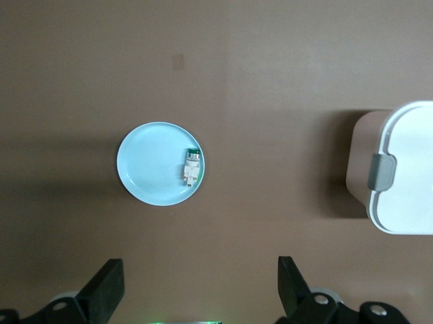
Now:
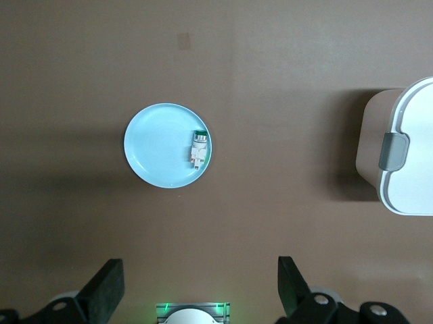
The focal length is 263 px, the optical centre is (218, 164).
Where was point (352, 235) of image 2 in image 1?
[344, 252]
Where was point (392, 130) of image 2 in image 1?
[380, 151]
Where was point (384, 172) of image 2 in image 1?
[373, 192]
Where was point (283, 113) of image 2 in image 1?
[275, 132]
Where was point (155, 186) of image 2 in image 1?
[147, 204]
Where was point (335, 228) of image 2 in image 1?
[327, 245]
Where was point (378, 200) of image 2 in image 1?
[368, 218]
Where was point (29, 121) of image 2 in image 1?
[21, 138]
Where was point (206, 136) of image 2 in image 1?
[199, 155]
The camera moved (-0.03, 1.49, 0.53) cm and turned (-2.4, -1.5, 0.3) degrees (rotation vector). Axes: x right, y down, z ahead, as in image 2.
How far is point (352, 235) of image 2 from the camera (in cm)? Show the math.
Match in image 1: (344, 252)
Lens distortion: small
With the camera's turn undone = (344, 252) rotated by (2.4, 1.5, -0.3) degrees = (351, 240)
Shift in y = 240 - 235 = 5 px, too small to triangulate
Depth ~ 65.0 cm
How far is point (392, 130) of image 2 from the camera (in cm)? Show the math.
Match in image 1: (380, 151)
Lens distortion: small
With the camera's turn undone = (380, 151) rotated by (2.4, 1.5, -0.3) degrees = (390, 139)
Shift in y = 139 - 130 = 9 px, too small to triangulate
Depth ~ 42.7 cm
